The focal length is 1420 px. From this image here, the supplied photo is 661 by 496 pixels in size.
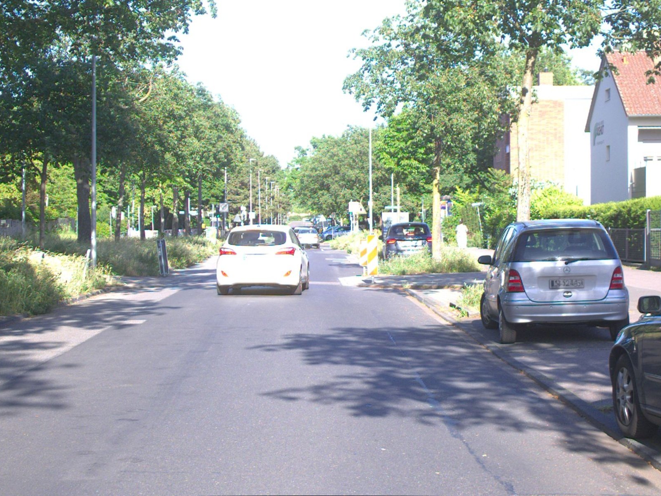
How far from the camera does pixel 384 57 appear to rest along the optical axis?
143ft

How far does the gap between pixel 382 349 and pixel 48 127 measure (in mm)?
24397

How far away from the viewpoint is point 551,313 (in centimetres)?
1786

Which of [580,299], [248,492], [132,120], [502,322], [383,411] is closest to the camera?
[248,492]

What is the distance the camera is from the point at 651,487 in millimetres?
8678

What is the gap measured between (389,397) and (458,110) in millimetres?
27266

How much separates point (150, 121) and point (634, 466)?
126 ft

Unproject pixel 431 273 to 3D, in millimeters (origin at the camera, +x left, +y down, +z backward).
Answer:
(-2764, 702, -38916)

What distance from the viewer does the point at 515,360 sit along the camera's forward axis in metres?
16.5

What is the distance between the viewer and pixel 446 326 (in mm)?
21311

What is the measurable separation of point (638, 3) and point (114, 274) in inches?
622

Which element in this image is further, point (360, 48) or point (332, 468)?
point (360, 48)

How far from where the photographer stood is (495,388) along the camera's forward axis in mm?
13453

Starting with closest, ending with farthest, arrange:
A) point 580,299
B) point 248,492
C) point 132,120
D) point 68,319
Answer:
point 248,492
point 580,299
point 68,319
point 132,120

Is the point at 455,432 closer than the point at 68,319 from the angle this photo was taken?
Yes

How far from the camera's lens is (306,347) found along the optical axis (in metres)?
17.6

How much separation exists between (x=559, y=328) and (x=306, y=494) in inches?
502

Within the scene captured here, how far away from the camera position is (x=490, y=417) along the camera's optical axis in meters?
11.6

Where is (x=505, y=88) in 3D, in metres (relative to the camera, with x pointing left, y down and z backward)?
(-5.19, -4.70, -41.99)

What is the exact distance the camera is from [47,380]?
45.6ft

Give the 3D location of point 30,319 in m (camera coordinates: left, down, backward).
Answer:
(4.84, 1.15, -22.80)

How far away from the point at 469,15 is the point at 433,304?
700cm

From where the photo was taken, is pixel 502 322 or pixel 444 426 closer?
pixel 444 426
